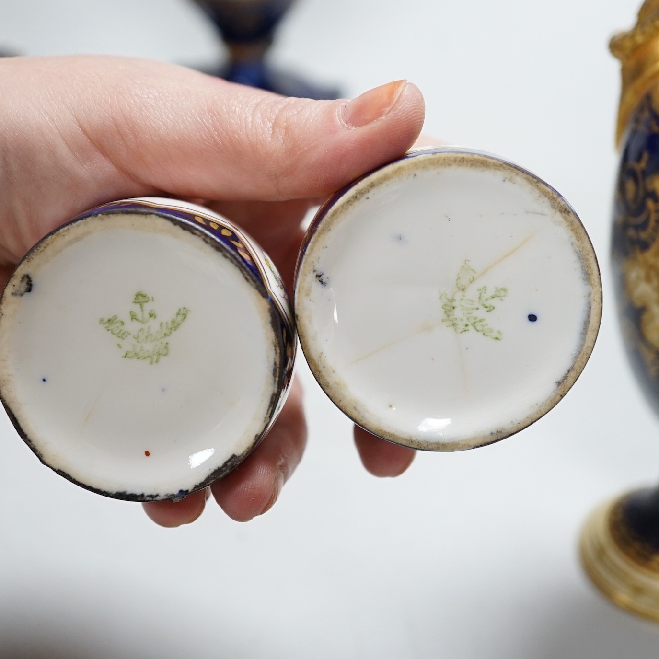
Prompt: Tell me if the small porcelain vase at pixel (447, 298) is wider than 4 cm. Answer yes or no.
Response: yes

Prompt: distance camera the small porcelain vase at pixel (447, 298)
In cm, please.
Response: approx. 34.4 cm

